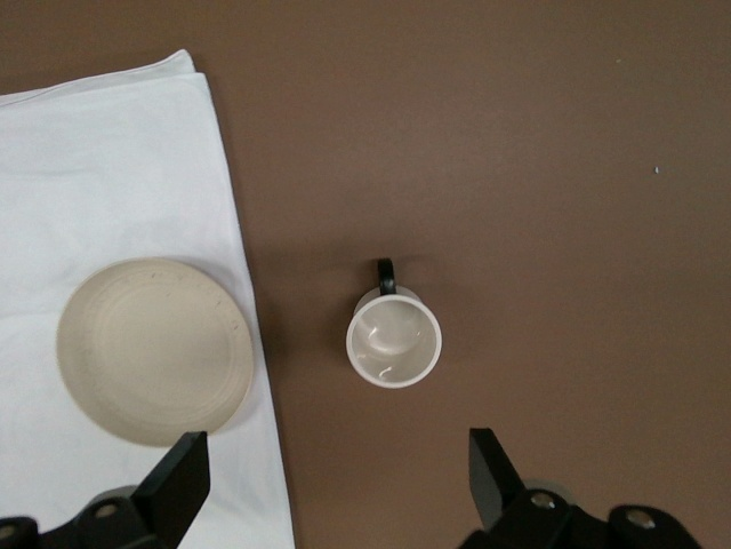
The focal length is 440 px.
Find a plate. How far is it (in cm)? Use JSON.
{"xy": [155, 355], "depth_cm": 52.1}
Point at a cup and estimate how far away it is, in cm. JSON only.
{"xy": [394, 334], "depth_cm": 52.7}
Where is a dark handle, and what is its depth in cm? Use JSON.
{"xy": [386, 283], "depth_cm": 47.1}
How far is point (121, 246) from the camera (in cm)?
50.5
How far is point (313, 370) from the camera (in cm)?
53.7
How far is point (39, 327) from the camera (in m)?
0.52
